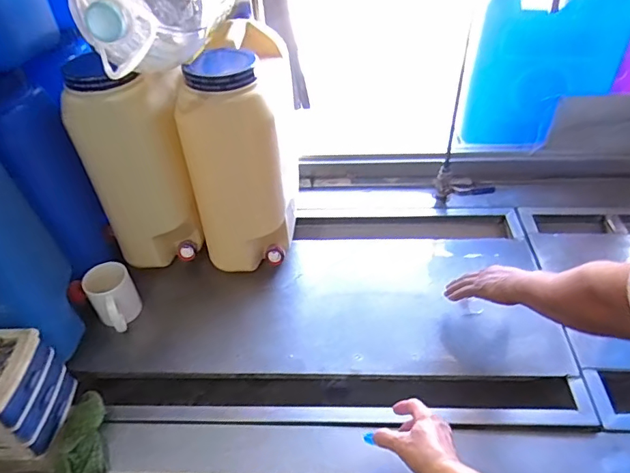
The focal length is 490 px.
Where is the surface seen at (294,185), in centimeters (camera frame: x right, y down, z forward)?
(-4.8, -11.9, 114.2)

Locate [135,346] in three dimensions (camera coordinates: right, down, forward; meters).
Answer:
(-0.349, 0.213, 0.945)

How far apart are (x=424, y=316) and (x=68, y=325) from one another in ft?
2.13

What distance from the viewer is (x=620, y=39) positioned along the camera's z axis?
3.661 ft

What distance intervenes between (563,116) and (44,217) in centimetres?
117.0

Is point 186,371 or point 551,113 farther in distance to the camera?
point 551,113

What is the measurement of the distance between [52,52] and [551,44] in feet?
3.43

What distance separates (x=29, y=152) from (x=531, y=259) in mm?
992

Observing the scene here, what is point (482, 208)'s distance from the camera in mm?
1176

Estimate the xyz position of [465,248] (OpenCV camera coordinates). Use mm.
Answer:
(346, 28, 1121)

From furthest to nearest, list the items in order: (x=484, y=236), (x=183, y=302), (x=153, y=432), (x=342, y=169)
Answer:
(x=342, y=169) → (x=484, y=236) → (x=183, y=302) → (x=153, y=432)

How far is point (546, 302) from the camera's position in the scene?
0.64m

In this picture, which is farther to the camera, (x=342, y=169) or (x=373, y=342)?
(x=342, y=169)

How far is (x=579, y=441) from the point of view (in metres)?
0.76

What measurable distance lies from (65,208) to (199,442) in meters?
0.49

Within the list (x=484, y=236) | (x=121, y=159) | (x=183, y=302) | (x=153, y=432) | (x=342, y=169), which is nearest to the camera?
(x=153, y=432)

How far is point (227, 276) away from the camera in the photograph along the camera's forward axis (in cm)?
106.4

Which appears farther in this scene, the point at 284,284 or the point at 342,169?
the point at 342,169

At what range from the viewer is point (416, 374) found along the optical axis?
33.52 inches

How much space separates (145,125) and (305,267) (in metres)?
0.44

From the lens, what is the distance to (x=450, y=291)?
2.861 feet

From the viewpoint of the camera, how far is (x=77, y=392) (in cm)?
85.7

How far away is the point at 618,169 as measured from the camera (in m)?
1.21
